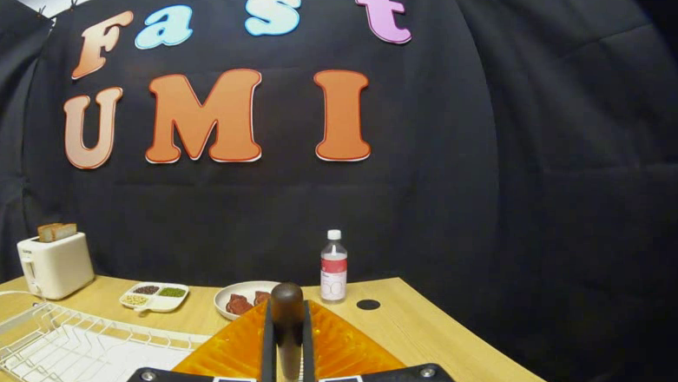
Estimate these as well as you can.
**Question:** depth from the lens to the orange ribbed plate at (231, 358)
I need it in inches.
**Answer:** I'd estimate 3.2 in.

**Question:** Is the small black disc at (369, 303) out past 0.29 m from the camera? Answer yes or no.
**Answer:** Yes

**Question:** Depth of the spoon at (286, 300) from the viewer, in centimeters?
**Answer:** It's roughly 11.0 cm from the lens.

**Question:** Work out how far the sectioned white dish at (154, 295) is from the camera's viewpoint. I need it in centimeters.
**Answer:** 50.6 cm.

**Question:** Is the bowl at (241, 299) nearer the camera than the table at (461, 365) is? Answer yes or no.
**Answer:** No

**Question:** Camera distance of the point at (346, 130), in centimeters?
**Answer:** About 77.2 cm.

